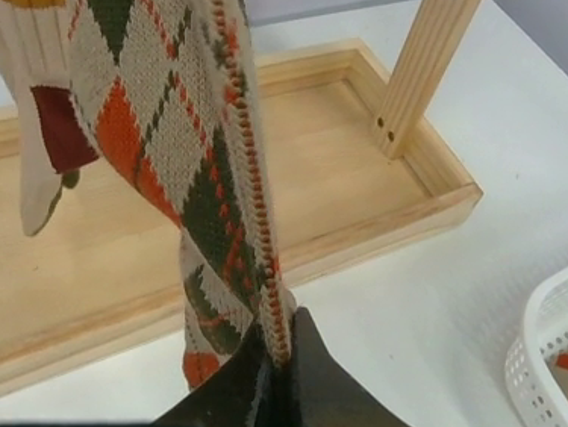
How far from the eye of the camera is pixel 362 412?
0.268ft

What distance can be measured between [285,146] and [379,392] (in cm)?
26.9

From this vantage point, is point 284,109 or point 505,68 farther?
point 505,68

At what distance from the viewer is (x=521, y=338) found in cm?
44.4

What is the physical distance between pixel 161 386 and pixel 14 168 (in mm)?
249

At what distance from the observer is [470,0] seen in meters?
0.480

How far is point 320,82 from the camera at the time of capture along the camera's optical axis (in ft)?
2.230

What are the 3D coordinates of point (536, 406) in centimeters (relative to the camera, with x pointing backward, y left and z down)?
(-44.9, -19.6, 14.9)

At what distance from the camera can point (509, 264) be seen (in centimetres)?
58.9

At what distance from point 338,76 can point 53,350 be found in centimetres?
43.5

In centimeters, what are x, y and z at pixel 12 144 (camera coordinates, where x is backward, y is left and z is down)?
(-54.5, 24.8, -6.3)

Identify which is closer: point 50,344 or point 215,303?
point 215,303

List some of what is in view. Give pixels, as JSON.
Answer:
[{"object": "knitted argyle sock", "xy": [174, 76]}]

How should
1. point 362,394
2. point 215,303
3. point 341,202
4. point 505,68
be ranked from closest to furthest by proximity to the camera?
point 362,394, point 215,303, point 341,202, point 505,68

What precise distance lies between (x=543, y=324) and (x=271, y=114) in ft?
1.125

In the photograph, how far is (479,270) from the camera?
1.892ft

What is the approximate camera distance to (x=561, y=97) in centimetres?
76.7

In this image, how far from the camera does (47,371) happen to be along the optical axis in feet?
1.414
